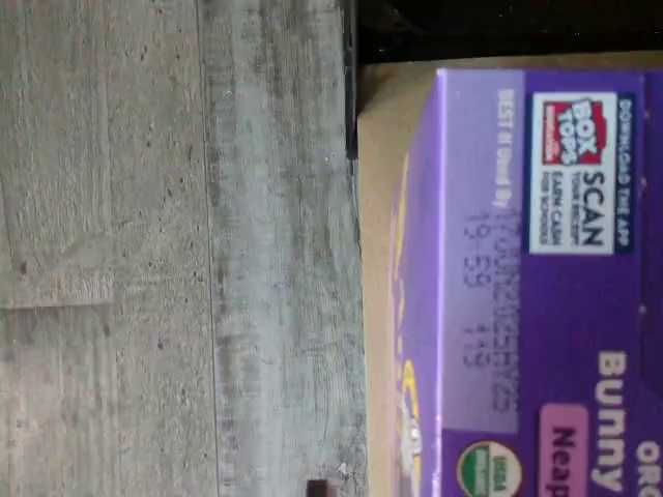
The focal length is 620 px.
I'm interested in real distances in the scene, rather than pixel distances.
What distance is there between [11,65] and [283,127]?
0.544 feet

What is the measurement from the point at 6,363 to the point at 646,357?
14.58 inches

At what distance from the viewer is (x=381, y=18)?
0.843ft

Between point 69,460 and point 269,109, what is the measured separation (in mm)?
238

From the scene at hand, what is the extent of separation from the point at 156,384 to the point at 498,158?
316 mm

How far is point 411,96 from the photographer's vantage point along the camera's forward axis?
297 mm

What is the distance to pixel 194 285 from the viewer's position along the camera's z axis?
0.37 meters

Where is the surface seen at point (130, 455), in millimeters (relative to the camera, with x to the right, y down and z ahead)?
(-123, 114, 369)

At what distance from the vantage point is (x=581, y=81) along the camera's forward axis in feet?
0.32

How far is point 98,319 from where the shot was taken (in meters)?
0.37

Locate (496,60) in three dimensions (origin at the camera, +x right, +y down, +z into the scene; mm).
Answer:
(74, -94, 296)

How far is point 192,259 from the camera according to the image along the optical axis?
0.37 metres

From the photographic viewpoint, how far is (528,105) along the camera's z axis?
9.6 cm

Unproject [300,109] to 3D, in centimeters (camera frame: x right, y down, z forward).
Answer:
(-2.4, -9.0, 37.3)

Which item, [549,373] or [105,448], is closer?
[549,373]

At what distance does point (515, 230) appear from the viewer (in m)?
0.10

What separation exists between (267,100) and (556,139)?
0.976 ft

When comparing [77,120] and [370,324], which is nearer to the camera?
[370,324]

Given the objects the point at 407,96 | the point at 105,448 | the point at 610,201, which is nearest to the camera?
the point at 610,201

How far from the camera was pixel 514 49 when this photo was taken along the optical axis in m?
0.28

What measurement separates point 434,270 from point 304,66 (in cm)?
29.8

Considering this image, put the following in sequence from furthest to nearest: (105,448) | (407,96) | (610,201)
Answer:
(105,448) → (407,96) → (610,201)
